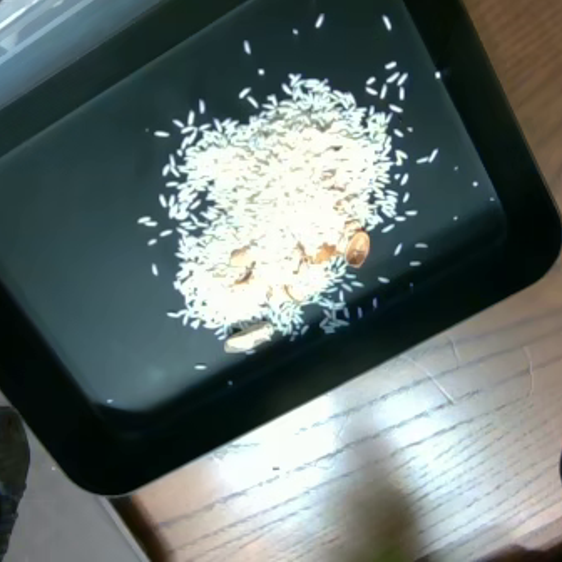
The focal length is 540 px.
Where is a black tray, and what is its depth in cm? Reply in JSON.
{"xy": [15, 235], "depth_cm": 28.1}
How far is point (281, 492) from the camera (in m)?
0.324
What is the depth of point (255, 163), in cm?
27.1
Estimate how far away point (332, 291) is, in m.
0.288
